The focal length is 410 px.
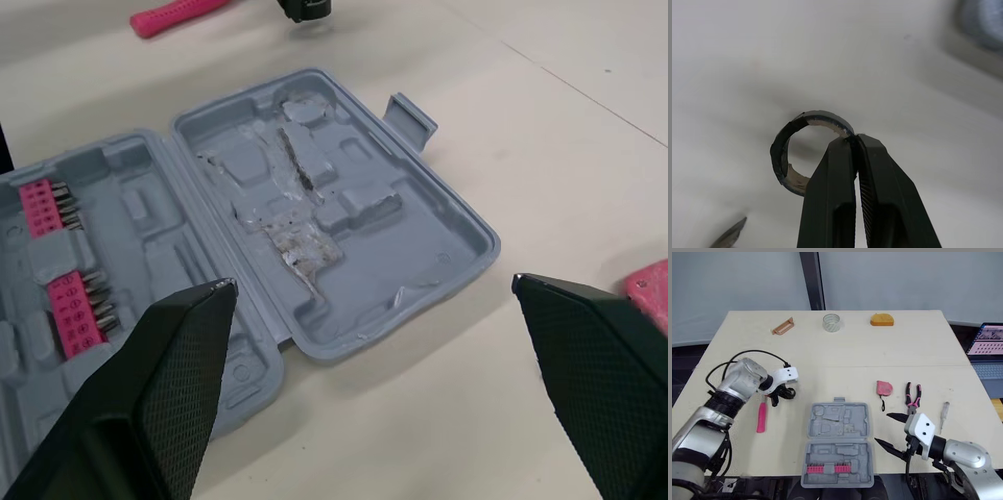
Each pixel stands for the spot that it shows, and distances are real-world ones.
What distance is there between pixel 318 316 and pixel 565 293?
134 millimetres

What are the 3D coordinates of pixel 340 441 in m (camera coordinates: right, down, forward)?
(0.002, 0.083, 0.180)

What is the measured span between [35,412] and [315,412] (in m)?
0.121

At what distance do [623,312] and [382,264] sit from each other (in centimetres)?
15.5

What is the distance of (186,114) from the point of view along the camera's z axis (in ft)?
0.900

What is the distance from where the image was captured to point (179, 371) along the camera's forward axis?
0.227ft

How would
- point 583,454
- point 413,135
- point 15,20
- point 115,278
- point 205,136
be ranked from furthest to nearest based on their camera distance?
point 15,20 → point 205,136 → point 413,135 → point 115,278 → point 583,454

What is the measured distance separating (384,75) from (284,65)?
83mm

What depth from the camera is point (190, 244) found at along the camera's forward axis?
0.727 feet

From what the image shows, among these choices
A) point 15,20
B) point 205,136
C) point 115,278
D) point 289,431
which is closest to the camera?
point 289,431

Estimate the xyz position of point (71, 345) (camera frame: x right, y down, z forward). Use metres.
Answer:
(-0.121, 0.043, 0.188)

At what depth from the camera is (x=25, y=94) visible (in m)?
0.320

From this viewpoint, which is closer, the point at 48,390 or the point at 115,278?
the point at 48,390

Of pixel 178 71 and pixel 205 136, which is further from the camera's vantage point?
pixel 178 71

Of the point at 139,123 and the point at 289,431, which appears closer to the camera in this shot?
the point at 289,431

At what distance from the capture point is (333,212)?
0.237m

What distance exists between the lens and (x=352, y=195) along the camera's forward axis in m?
0.239

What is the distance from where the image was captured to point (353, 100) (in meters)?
0.283

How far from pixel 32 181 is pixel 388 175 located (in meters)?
0.212

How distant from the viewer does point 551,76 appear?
337 mm

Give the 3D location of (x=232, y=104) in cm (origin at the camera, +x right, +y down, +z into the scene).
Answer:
(-7.1, -10.3, 28.4)

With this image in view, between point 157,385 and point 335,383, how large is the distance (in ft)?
0.462

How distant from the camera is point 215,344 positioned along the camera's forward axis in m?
0.087
